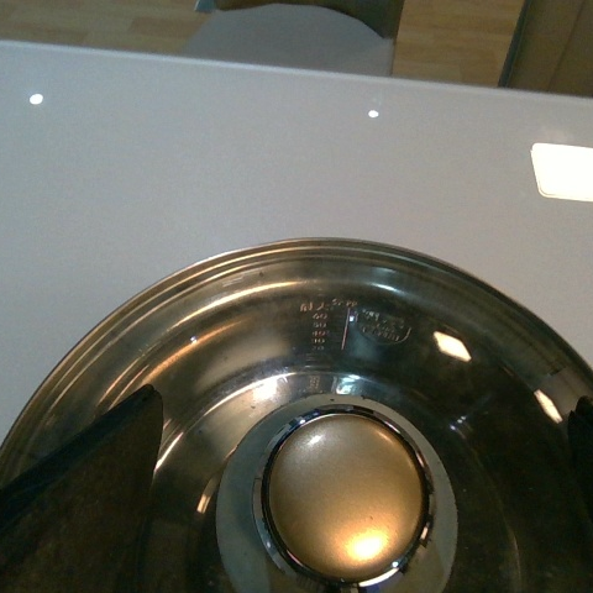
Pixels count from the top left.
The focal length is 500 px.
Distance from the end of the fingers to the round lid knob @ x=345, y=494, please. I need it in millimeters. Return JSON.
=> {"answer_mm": 22}
